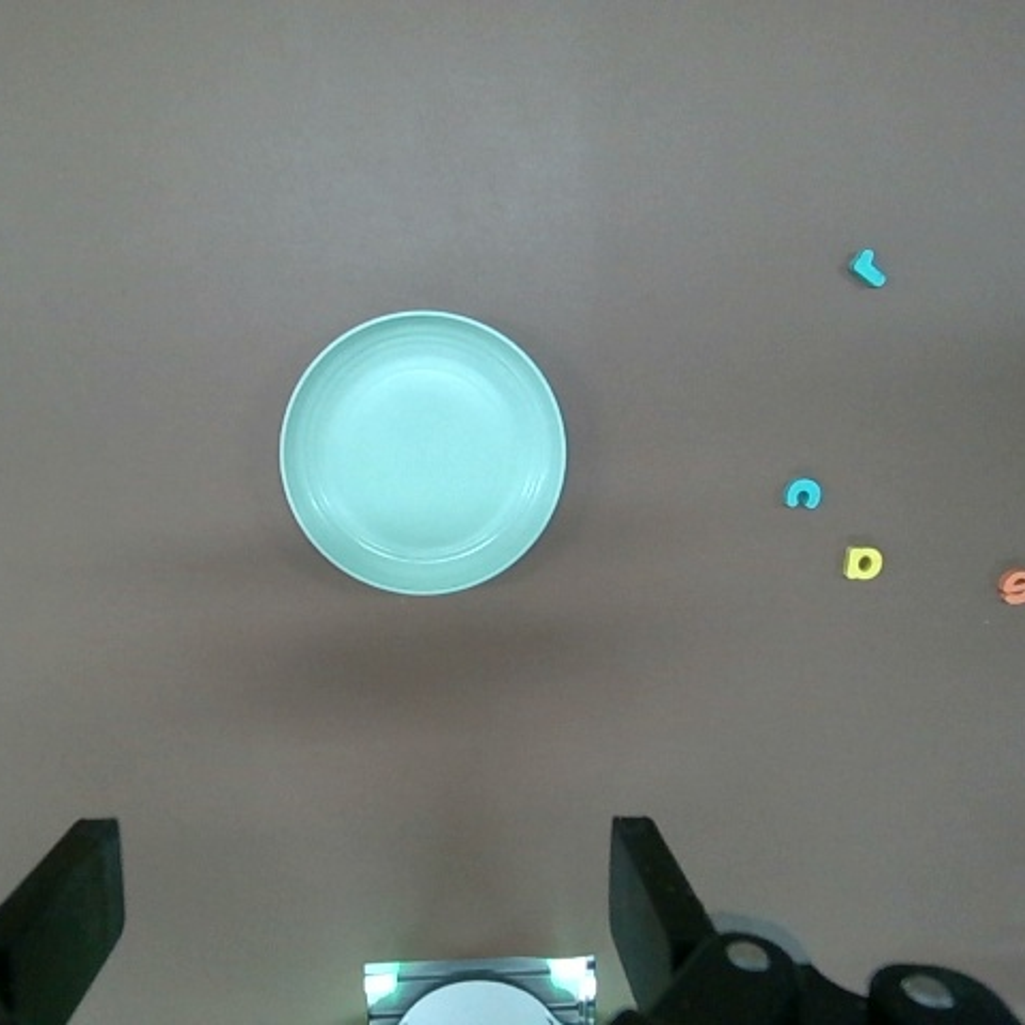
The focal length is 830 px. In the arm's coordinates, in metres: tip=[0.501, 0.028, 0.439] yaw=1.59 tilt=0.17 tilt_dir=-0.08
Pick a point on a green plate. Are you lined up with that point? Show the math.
Green plate: pixel (423, 453)
Where the gripper would land: (416, 454)
Error right in the image ≈ 0.005 m
Error up in the image ≈ 0.000 m
Image right, in the arm's axes = (cos(yaw), sin(yaw)) = (cos(1.59), sin(1.59)) = (-0.019, 1.000)
Image up, in the arm's axes = (-sin(yaw), cos(yaw)) = (-1.000, -0.019)
Move = error right · image right + error up · image up = 0.005 · (-0.019, 1.000) + 0.000 · (-1.000, -0.019) = (0.000, 0.005) m
Goal = tip + move = (0.501, 0.028) + (0.000, 0.005) = (0.501, 0.033) m
Distance to move = √(0.000² + 0.005²) = 0.005 m
Lined up (within 0.02 m)? 0.005 < 0.02, so yes
